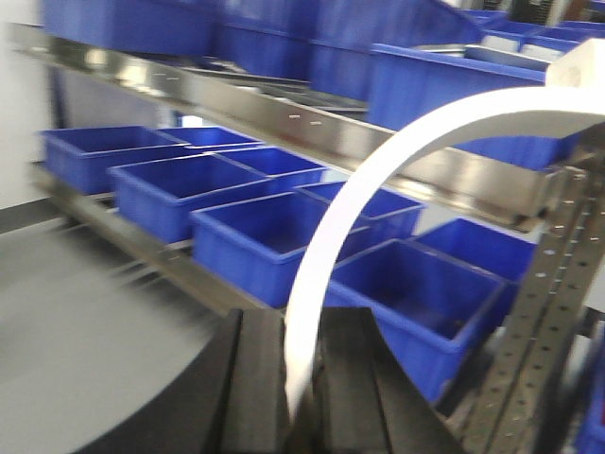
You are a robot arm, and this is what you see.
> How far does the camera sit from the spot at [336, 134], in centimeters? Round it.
98
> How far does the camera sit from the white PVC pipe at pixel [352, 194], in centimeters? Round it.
11
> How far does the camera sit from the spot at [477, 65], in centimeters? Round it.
78
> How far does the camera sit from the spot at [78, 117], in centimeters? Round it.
212
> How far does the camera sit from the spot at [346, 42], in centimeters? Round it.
144
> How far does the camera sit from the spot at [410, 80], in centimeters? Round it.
89
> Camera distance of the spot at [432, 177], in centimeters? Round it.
85
